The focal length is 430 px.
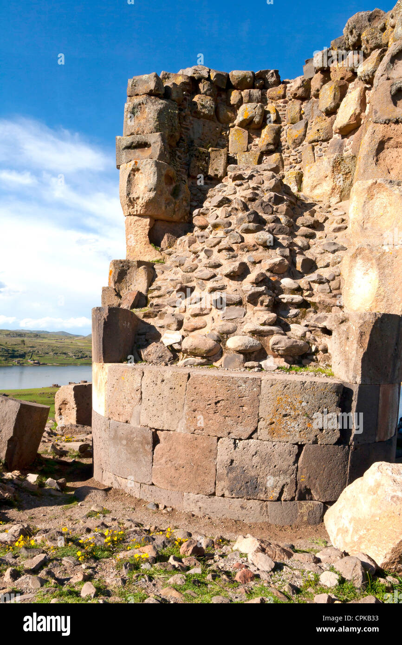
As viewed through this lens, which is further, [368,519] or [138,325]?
[138,325]

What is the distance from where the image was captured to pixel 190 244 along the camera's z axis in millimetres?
7176

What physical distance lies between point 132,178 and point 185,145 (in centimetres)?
162

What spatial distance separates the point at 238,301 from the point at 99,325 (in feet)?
6.10

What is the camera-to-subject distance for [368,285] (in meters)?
5.80

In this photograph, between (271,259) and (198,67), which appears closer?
(271,259)

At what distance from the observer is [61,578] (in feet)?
10.3

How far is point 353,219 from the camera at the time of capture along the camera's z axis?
650 centimetres

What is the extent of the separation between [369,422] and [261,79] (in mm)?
7830

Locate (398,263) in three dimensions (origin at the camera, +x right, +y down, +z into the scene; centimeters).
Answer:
(262, -79, 576)

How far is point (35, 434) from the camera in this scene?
5941 mm

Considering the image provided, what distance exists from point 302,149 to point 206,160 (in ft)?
6.32

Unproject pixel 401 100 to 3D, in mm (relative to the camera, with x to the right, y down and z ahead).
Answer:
(2970, -3279, 6402)

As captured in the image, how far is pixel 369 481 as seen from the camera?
351 centimetres

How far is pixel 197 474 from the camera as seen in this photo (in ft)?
14.7

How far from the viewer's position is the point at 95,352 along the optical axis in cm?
579

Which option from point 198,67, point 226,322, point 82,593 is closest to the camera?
point 82,593

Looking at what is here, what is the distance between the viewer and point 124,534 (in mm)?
3895

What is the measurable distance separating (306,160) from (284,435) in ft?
19.7

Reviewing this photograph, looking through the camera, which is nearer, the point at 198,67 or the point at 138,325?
the point at 138,325

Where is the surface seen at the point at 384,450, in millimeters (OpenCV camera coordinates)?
(1969, 1376, 4641)

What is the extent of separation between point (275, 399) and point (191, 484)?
1.27 metres

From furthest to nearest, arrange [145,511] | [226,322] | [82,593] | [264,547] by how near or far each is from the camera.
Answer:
[226,322] → [145,511] → [264,547] → [82,593]
